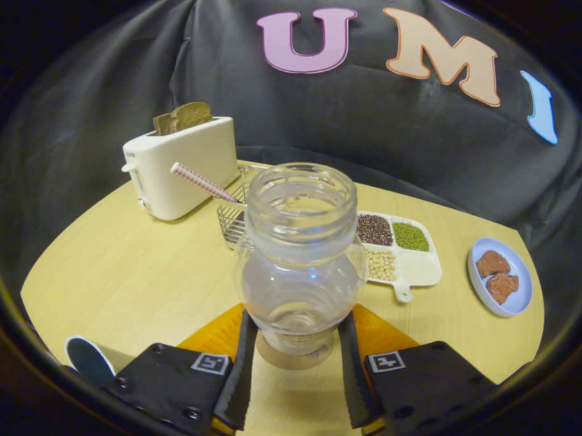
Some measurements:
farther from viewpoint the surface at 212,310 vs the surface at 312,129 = The surface at 312,129
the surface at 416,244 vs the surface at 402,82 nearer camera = The surface at 416,244
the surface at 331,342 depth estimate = 185mm
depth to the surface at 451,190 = 478mm
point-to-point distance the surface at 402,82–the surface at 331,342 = 630mm
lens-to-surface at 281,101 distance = 585mm
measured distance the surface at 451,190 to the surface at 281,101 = 612mm
